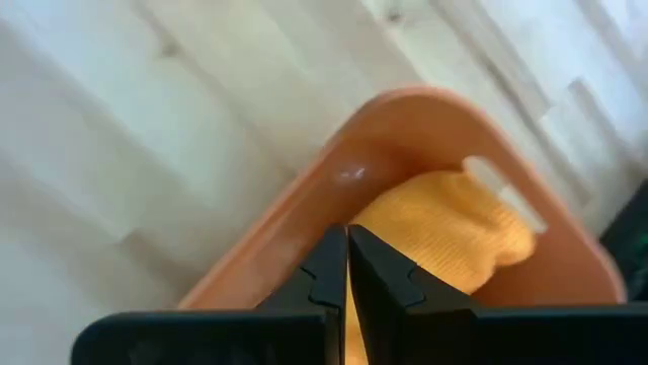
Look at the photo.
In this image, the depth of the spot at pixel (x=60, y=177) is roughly 15.7 cm.
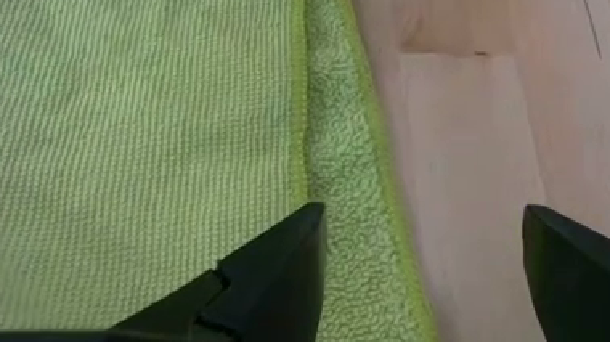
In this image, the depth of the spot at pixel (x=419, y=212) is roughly 15.8 cm.
